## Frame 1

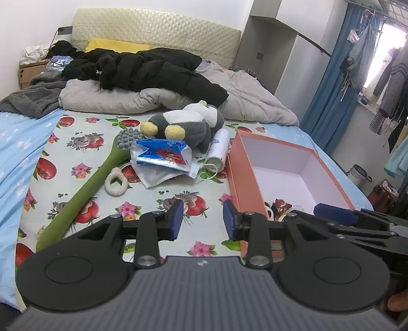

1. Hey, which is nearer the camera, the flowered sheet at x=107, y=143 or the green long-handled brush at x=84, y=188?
The green long-handled brush is the nearer one.
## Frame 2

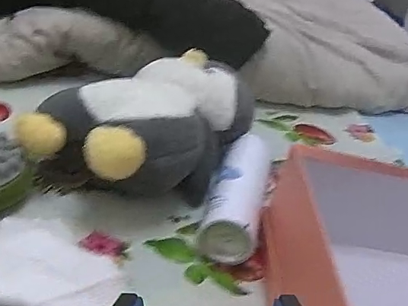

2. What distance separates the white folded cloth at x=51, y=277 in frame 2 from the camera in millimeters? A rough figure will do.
Close to 470 mm.
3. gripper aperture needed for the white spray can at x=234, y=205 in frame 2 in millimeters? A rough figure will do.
Somewhere near 60 mm.
